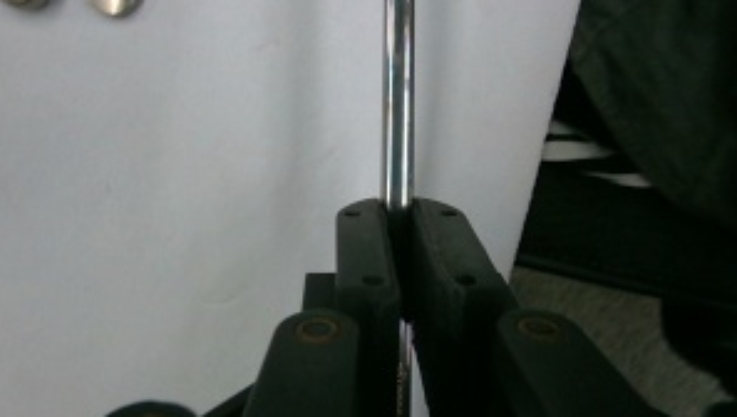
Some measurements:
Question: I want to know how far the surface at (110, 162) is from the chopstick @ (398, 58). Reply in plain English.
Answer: The surface at (110, 162) and the chopstick @ (398, 58) are 3.5 inches apart.

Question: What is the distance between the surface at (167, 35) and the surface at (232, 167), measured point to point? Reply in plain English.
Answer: A straight line from the surface at (167, 35) to the surface at (232, 167) would be 1.5 inches long.

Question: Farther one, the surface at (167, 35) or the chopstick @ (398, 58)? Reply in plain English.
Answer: Between the surface at (167, 35) and the chopstick @ (398, 58), the one lying at greater depth is the surface at (167, 35).

